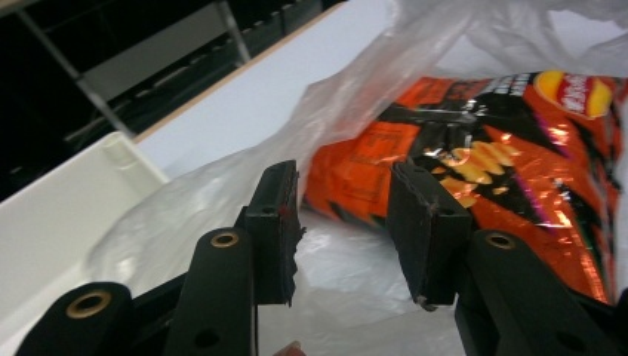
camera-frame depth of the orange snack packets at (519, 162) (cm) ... 17.4
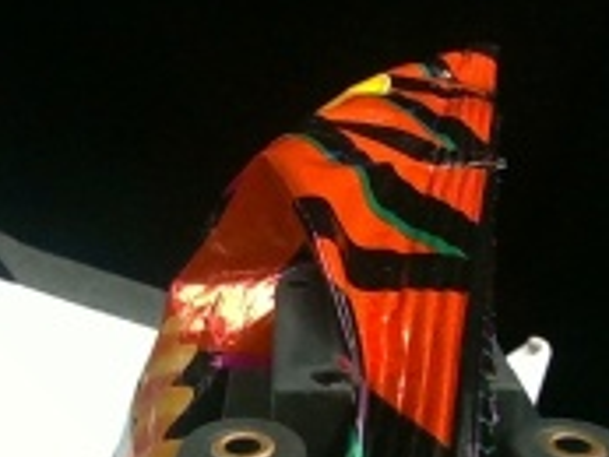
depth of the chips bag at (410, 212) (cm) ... 10.3
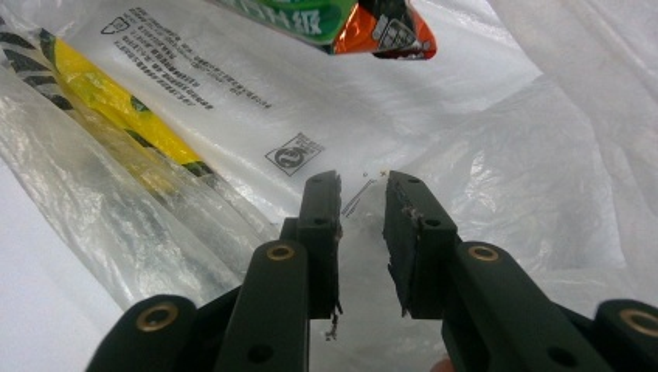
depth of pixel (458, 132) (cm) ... 16.0
